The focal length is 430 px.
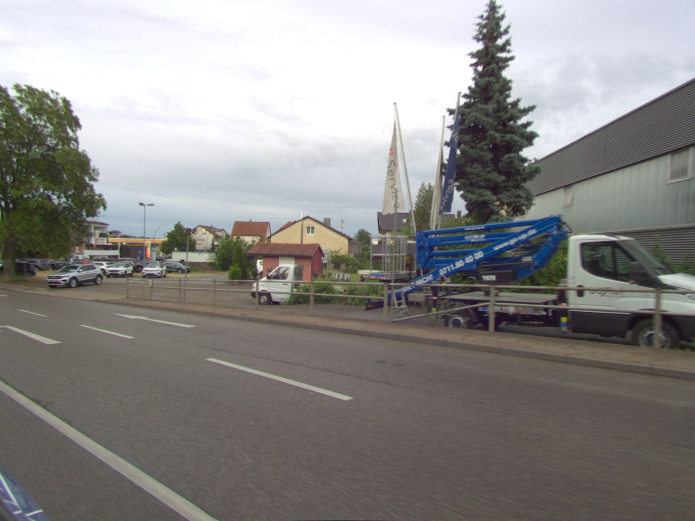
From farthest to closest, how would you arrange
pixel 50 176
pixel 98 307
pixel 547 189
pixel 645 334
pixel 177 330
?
pixel 50 176, pixel 547 189, pixel 98 307, pixel 177 330, pixel 645 334

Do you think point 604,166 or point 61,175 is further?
point 61,175

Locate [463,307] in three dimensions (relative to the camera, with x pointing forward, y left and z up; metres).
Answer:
(8.74, -2.34, -0.92)

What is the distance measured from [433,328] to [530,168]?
8.93 m

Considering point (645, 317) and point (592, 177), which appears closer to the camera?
point (645, 317)

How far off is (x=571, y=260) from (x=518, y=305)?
137 cm

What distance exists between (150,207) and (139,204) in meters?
1.38

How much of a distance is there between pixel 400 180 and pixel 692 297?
11264 mm

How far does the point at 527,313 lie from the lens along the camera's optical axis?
9.00 meters

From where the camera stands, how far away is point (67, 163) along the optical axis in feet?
110

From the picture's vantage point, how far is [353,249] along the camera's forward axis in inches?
2561

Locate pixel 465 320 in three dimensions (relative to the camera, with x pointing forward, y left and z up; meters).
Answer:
(9.90, -2.69, -1.32)

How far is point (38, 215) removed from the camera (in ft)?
111

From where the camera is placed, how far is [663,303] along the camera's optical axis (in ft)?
20.8

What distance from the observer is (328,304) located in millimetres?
18928

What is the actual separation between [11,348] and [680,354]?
1093 centimetres

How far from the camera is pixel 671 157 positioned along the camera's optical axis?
14.2 metres

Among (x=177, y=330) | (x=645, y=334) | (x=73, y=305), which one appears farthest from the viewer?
(x=73, y=305)

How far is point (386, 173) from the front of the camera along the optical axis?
1726 centimetres

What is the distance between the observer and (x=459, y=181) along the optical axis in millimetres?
16854

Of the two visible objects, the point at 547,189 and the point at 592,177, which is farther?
the point at 547,189

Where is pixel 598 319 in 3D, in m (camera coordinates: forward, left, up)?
(8.06, -4.64, -1.07)

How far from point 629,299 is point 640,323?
16.9 inches
